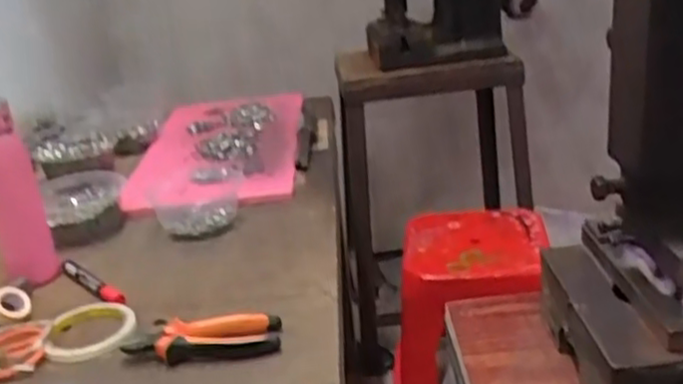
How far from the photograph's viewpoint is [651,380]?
566 mm

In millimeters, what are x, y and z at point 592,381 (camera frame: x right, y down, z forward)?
(204, 154, 600)

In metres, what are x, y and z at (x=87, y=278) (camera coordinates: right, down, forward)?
(-0.299, 0.102, 0.864)

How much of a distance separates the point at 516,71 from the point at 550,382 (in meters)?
1.091

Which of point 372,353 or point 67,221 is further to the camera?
point 372,353

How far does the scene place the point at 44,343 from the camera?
2.426 feet

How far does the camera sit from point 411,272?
1.385m

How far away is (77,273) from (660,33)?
2.242 feet

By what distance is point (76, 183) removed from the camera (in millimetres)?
1103

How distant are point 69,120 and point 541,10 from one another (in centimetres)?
116.3

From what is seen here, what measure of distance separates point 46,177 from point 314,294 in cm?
54.3

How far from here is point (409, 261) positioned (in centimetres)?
140.2

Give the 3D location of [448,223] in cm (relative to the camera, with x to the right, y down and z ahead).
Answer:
(21.8, 6.5, 150.7)

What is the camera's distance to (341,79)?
5.410 feet

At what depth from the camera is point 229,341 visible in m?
0.702

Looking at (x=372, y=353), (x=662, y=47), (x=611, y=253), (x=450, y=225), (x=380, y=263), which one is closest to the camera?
(x=662, y=47)

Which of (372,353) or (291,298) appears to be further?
(372,353)

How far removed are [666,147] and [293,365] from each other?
0.364 metres

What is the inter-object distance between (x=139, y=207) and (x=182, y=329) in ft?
1.201

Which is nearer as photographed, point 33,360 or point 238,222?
point 33,360

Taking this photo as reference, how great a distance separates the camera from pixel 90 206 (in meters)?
0.986

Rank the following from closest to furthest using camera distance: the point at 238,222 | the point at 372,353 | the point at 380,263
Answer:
the point at 238,222 < the point at 372,353 < the point at 380,263

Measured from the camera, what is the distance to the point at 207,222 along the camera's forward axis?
3.236 ft
